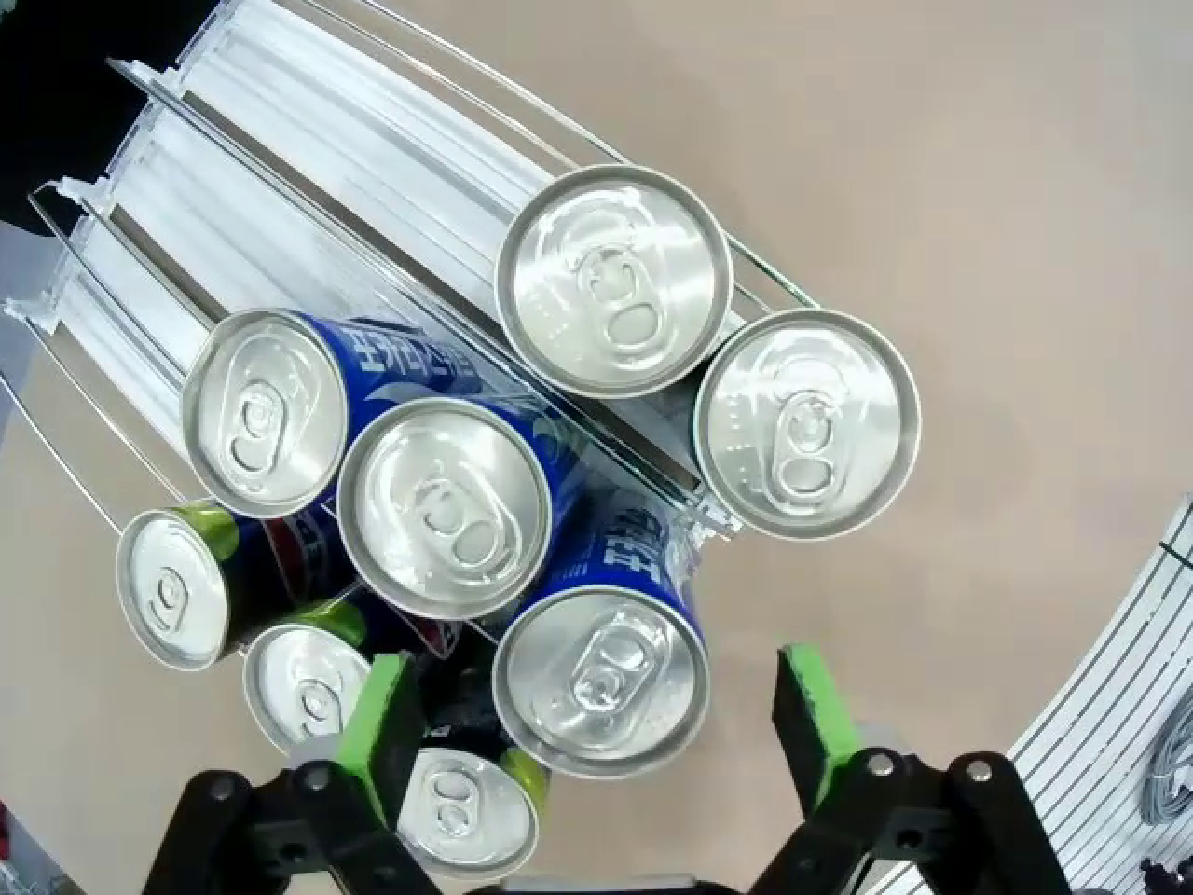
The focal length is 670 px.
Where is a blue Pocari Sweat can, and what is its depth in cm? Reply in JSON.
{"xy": [457, 493], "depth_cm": 15.1}
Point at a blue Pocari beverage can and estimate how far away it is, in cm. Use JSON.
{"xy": [284, 386], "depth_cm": 15.4}
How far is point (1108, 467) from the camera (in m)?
0.276
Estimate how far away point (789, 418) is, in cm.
14.5
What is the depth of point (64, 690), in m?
0.333
